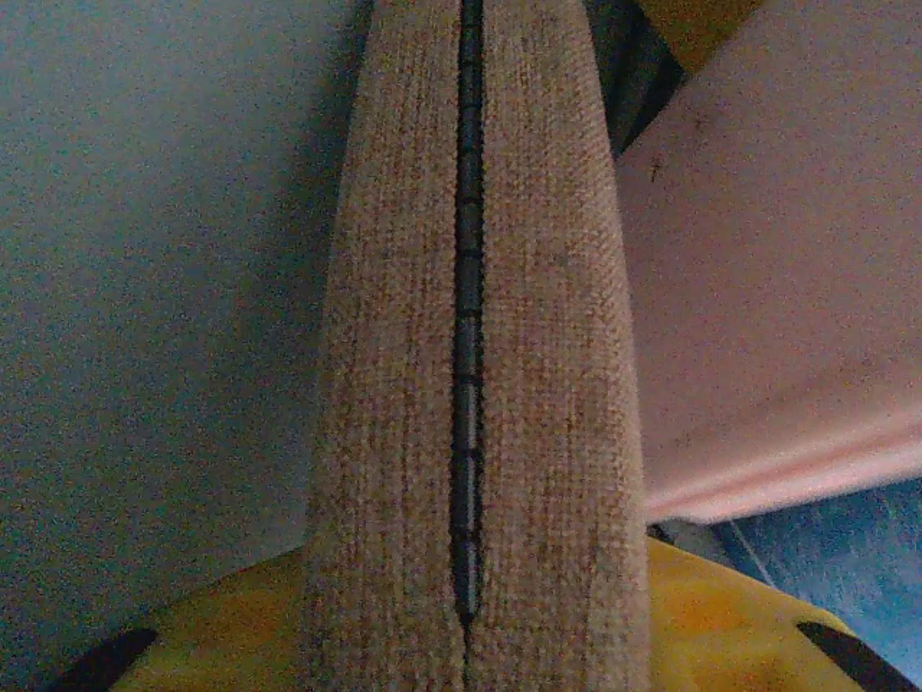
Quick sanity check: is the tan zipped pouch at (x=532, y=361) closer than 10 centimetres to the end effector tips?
Yep

